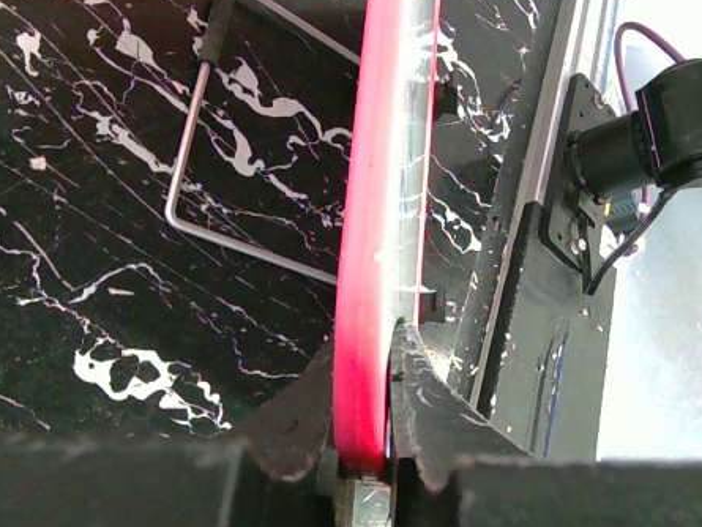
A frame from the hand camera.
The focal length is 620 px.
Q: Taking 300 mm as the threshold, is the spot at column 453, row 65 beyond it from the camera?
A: yes
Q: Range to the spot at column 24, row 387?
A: 247 mm
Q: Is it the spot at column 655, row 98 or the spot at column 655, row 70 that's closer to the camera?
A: the spot at column 655, row 98
